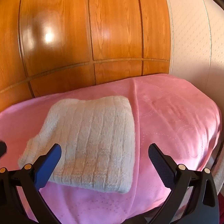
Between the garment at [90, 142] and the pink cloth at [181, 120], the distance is 13.2 inches.
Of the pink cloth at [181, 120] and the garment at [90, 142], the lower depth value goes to the garment.
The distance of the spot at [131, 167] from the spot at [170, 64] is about 44.4 inches.
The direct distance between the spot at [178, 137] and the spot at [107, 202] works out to 10.3 inches.
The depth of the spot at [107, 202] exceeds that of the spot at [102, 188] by 0.9 inches.
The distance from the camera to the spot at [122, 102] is 11.2 inches.
